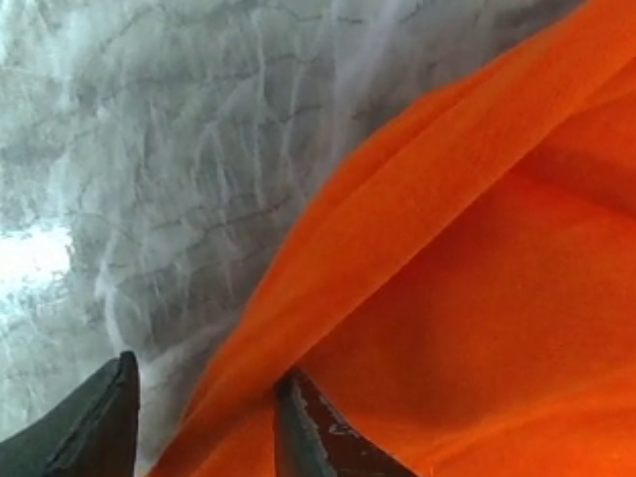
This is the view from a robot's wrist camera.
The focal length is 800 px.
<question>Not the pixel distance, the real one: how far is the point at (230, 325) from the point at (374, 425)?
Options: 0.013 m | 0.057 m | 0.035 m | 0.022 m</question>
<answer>0.035 m</answer>
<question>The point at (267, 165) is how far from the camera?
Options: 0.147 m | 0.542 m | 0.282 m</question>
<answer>0.147 m</answer>
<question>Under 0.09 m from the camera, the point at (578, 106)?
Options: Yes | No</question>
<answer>No</answer>
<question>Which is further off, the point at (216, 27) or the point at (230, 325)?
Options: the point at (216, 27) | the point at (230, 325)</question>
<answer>the point at (230, 325)</answer>
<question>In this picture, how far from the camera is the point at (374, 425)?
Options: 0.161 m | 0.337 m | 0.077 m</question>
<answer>0.161 m</answer>
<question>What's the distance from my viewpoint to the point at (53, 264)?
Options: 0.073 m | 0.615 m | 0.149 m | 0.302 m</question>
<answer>0.149 m</answer>
